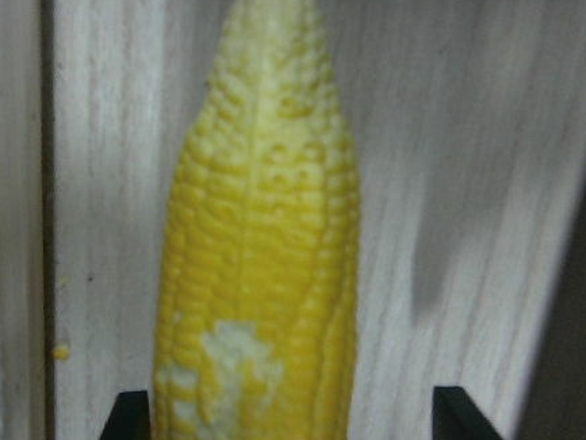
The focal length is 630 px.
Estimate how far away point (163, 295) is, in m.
0.129
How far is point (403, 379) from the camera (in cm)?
18.6
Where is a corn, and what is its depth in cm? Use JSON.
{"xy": [255, 343], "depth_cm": 11.8}
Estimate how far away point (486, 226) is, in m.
0.173
